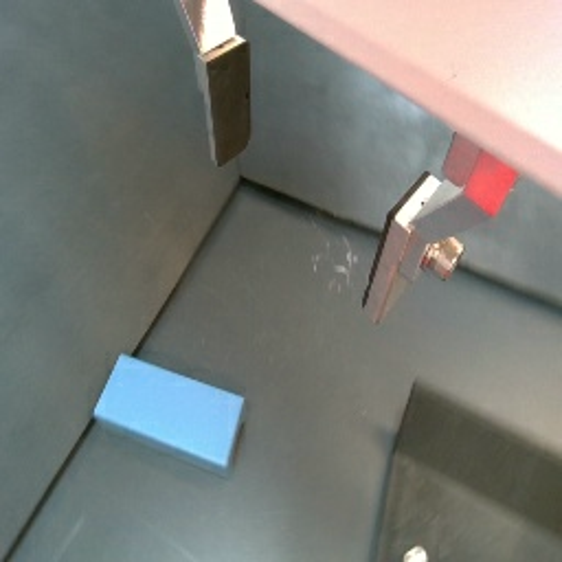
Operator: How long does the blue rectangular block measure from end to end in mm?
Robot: 99
